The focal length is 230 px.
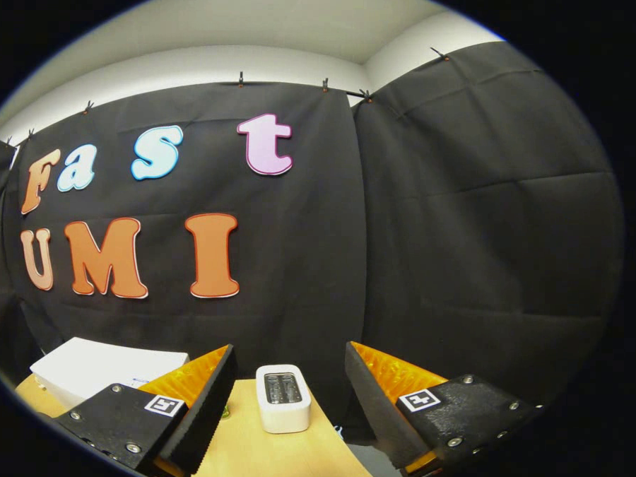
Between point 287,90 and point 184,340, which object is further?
point 287,90

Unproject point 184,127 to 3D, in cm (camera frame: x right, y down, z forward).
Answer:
(-45.1, -45.6, 59.9)

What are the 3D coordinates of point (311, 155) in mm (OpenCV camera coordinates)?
(-15, -356, 796)

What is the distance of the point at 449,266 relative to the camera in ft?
1.960

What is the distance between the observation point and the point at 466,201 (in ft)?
1.785

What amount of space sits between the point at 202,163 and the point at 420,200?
740 mm

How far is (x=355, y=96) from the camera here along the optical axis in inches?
34.89

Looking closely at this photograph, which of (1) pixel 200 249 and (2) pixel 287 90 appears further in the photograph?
(2) pixel 287 90

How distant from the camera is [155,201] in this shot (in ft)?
1.887

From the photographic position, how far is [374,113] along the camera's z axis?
85.0cm

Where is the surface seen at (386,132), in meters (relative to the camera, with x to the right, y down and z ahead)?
(0.299, -0.494, 0.810)

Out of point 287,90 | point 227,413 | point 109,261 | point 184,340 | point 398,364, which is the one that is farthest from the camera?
point 287,90

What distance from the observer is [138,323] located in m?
0.545

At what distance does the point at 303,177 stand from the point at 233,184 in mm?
250

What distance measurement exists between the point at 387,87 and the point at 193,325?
51.89 inches

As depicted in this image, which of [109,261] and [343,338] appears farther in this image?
[343,338]

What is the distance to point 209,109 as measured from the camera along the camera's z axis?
0.629 m

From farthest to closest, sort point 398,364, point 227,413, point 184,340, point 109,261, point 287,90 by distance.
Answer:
point 287,90, point 184,340, point 109,261, point 227,413, point 398,364

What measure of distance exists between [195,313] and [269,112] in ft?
2.871

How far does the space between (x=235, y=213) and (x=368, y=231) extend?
1.667 feet

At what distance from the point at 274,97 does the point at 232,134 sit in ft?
0.884

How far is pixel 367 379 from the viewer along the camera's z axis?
0.097 meters

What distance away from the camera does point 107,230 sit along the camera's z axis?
1.648 feet
